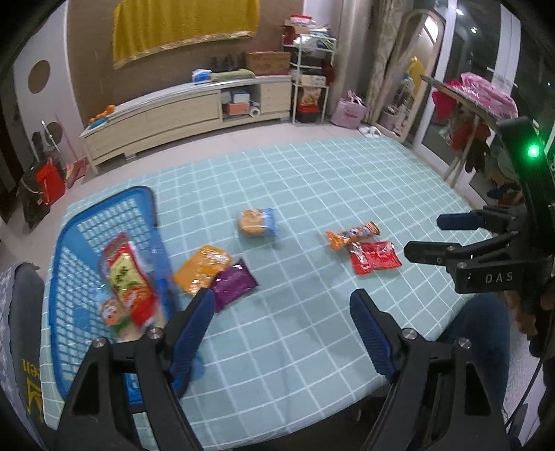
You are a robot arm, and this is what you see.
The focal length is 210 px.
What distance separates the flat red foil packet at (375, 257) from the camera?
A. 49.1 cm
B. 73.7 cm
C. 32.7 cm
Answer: C. 32.7 cm
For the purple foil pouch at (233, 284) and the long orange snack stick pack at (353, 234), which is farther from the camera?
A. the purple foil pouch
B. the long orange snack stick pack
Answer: B. the long orange snack stick pack
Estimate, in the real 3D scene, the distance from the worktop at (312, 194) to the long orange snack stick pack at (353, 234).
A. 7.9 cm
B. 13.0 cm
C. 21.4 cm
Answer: B. 13.0 cm
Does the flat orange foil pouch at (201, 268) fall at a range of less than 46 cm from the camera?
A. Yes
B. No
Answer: A. Yes
